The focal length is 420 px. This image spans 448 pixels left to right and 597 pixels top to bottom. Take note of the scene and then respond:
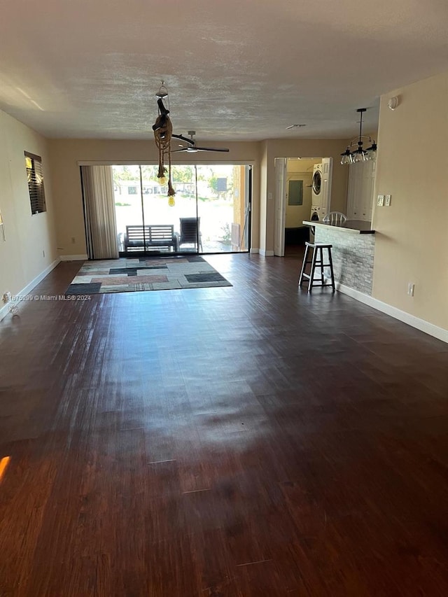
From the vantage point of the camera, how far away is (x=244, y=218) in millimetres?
9539

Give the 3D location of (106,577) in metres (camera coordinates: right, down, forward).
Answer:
(-0.44, 1.05, 1.56)

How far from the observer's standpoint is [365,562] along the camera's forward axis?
1.62 m

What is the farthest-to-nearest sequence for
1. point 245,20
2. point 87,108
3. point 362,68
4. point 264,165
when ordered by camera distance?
point 264,165, point 87,108, point 362,68, point 245,20

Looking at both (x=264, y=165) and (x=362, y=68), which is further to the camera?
(x=264, y=165)

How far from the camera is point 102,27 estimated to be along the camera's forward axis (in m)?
2.64

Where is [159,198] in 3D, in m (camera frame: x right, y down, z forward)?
(-1.42, -2.20, 9.15)

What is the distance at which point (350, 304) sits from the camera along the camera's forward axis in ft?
17.3

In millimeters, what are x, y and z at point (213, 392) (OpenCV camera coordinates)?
(-72, 674, 2963)

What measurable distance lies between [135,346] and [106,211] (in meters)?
5.70

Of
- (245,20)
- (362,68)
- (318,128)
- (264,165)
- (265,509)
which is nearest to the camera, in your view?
(265,509)

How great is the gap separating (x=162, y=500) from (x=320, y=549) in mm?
734

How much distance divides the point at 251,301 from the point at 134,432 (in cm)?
311

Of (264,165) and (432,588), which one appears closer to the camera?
(432,588)

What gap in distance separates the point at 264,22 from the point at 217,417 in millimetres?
2485

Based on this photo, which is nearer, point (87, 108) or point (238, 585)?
point (238, 585)

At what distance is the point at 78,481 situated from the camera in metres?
2.08

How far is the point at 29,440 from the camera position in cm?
243

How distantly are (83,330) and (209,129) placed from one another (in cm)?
435

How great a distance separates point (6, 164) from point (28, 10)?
3.30 m

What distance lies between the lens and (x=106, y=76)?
3711 millimetres

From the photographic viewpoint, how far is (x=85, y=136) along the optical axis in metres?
7.88

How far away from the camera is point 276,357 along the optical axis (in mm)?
3588
